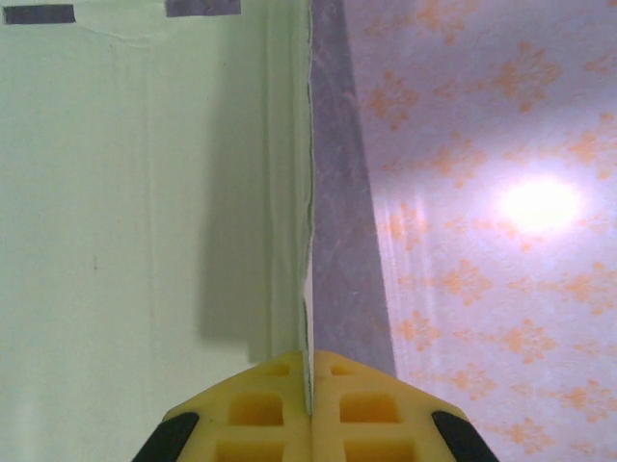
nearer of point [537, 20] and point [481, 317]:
point [537, 20]
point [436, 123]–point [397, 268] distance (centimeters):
17.7
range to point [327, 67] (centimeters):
34.5
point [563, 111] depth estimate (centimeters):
33.5
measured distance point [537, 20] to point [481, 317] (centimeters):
30.7
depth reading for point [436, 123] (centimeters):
38.5
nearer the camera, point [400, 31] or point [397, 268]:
point [400, 31]
